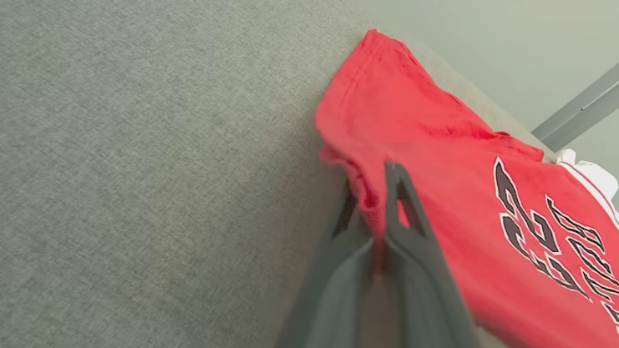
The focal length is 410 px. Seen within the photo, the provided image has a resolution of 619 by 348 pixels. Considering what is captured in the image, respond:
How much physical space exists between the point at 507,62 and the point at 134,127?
28.71 inches

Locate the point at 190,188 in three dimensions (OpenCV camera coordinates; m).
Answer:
(-0.054, 0.006, 0.198)

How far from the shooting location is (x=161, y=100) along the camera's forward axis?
0.22 metres

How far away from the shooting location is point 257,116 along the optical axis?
0.24 m

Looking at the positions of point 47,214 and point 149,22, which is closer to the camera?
point 47,214

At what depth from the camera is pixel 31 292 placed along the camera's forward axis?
0.507ft

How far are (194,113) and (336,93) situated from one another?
0.09 metres

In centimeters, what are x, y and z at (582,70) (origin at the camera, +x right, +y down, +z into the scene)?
(51.3, -19.5, 69.2)

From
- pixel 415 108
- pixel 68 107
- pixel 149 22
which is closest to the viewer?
pixel 68 107

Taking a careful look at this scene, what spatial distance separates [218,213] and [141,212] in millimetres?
32

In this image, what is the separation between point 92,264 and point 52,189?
3.4 centimetres

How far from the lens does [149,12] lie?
250mm

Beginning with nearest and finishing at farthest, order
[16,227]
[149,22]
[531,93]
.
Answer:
[16,227] < [149,22] < [531,93]

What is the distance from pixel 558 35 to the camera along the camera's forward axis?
26.48 inches

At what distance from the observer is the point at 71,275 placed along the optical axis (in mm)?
161

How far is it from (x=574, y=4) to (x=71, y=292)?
79.6 centimetres

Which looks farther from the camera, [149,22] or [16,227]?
[149,22]

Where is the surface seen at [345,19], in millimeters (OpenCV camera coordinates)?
(34, -143, 368)

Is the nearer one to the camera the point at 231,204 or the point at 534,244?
the point at 231,204

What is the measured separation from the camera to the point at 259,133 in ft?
0.77

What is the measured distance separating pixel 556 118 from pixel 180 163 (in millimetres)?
805

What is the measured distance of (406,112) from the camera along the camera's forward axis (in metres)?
0.29

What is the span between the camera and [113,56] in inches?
8.62
